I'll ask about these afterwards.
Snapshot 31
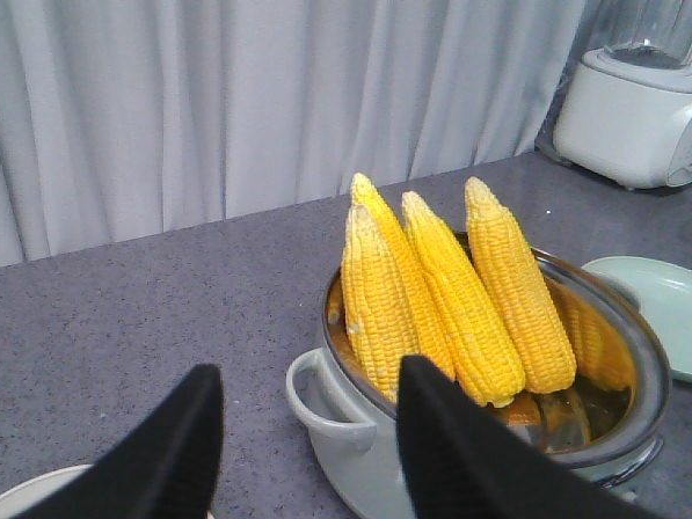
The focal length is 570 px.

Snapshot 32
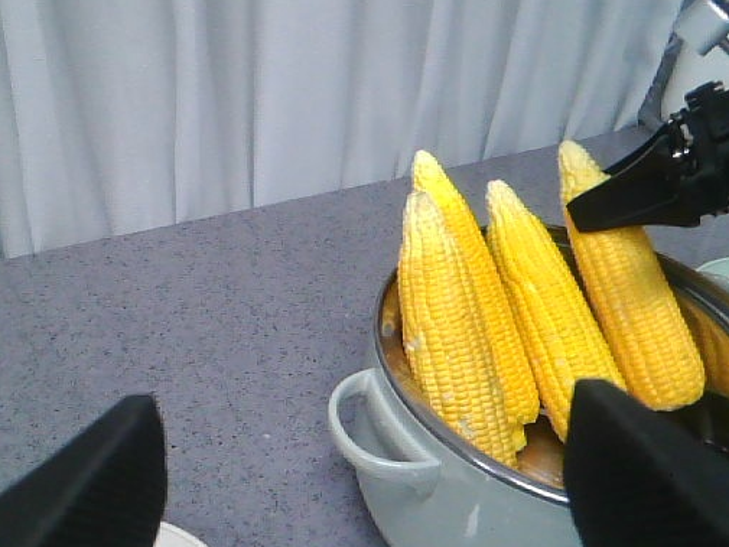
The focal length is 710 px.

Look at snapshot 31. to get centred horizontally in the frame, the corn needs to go left.
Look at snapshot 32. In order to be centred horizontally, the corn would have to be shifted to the left.
